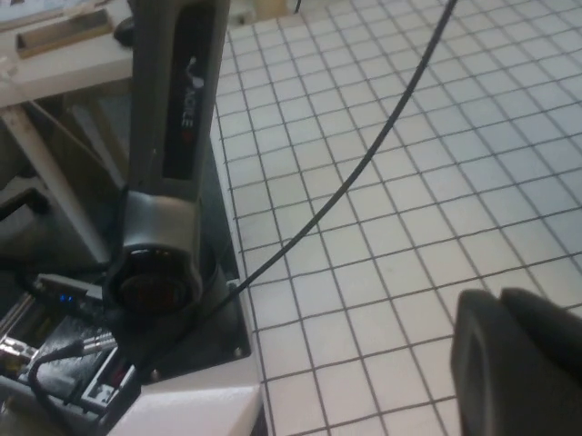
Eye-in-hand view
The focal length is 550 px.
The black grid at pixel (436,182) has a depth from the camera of 572 millimetres.
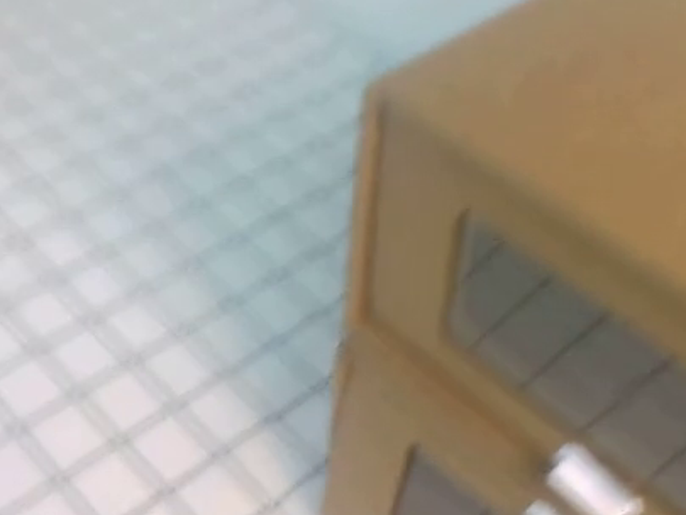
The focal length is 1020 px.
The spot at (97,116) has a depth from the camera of 883 millimetres.
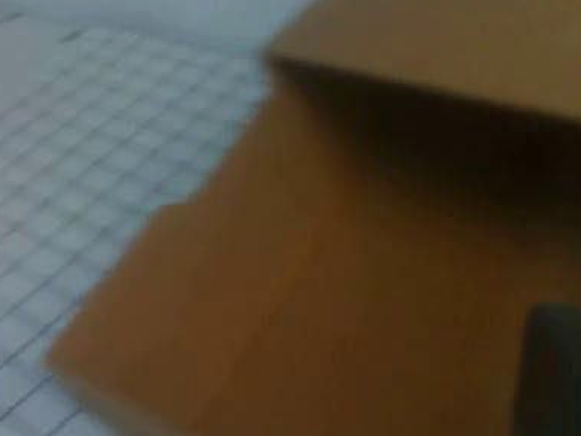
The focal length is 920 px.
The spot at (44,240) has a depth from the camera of 755 millimetres.
